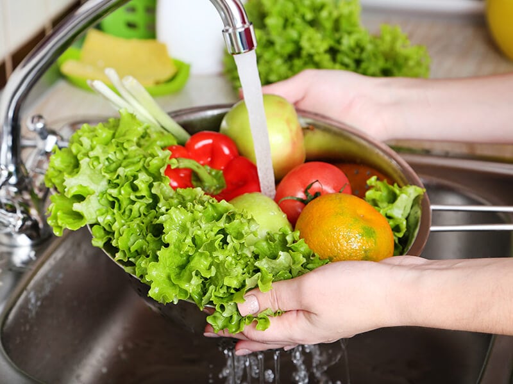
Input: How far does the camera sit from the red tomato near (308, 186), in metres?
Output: 0.861 m
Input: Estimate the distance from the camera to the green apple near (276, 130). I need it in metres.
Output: 0.912 m
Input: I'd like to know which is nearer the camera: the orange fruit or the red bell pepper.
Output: the orange fruit
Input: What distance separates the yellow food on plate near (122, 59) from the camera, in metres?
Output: 1.248 m
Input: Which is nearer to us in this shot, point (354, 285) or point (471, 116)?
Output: point (354, 285)
